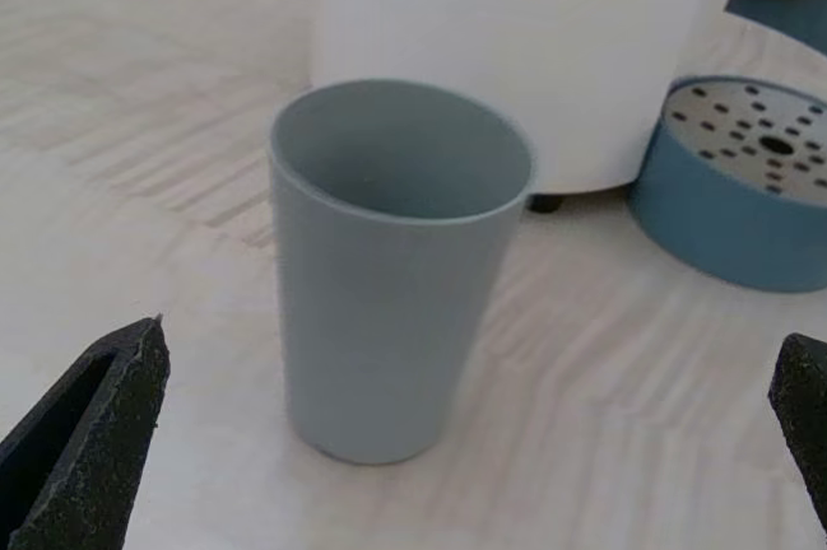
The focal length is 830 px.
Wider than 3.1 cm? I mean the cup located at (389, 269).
Yes
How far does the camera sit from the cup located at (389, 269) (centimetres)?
23 cm
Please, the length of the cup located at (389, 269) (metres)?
0.13 m
